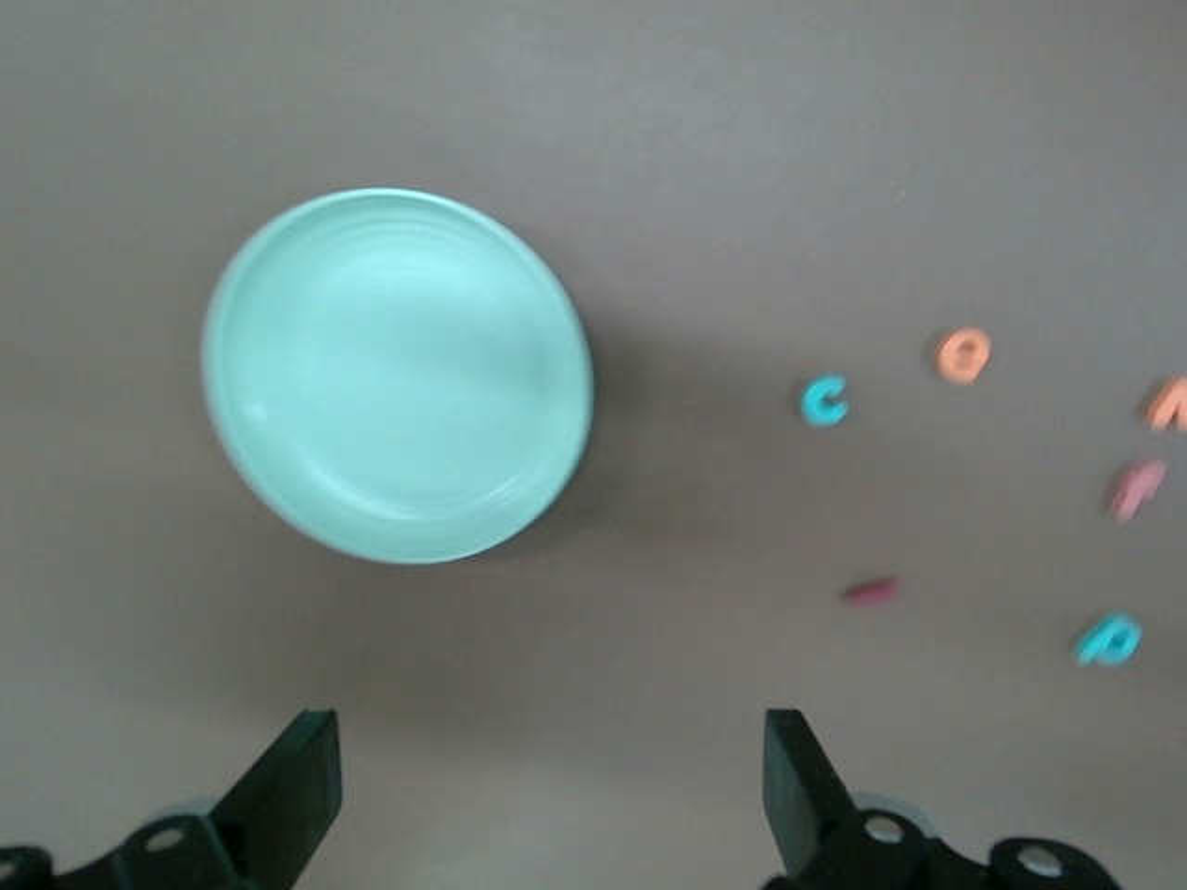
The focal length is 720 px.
Quick check: width of the green plate at (399, 377)? Use a full sentence.
Answer:
The span of the green plate at (399, 377) from edge to edge is 20.1 cm.
